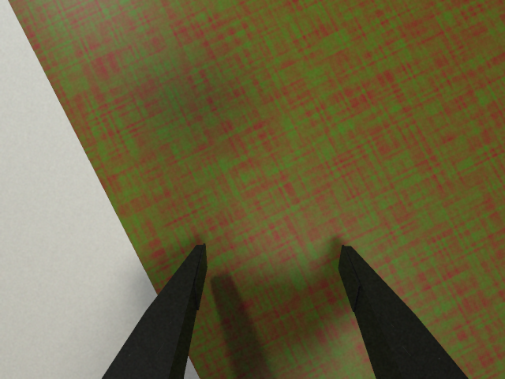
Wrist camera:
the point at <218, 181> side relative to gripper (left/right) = Left
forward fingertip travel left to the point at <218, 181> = 2.7 centimetres
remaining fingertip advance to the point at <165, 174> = 3.0 centimetres
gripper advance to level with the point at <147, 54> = 6.5 centimetres
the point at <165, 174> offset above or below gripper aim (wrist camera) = 3.2 centimetres up
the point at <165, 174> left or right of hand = Left
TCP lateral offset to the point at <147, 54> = 7.0 centimetres left
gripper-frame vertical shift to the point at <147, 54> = 9.0 centimetres up
